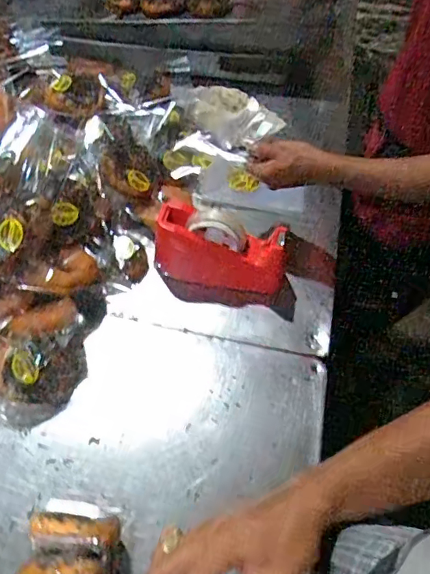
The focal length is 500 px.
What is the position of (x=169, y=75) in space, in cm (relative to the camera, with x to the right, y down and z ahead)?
(-9.5, -44.3, 105.7)

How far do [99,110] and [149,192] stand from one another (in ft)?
0.653

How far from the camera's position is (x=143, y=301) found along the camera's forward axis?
0.760 m

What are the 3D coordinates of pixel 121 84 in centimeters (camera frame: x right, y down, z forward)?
(-19.2, -41.5, 103.2)

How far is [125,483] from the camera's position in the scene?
620 millimetres

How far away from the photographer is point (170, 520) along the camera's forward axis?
61.2cm

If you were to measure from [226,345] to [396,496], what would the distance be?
360 mm

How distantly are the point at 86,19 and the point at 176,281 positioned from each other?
0.674 m

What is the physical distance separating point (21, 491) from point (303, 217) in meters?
0.606

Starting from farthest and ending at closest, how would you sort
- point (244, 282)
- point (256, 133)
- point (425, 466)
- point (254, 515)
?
point (256, 133)
point (244, 282)
point (425, 466)
point (254, 515)

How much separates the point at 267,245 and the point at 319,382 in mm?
212

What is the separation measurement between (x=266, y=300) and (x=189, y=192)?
245mm

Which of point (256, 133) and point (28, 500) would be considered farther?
point (256, 133)

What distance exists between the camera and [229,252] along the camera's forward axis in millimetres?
745

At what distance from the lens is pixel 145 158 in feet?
2.714

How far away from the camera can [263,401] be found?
694mm

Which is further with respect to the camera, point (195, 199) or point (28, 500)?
point (195, 199)

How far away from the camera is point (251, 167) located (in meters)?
0.760

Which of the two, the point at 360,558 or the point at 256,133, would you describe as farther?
the point at 256,133

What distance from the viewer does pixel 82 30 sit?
108.9 centimetres

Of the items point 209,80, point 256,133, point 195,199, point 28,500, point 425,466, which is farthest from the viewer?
point 209,80

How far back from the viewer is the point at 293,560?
0.360 m

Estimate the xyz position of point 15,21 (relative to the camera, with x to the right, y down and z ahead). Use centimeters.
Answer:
(-53.2, -70.6, 133.8)
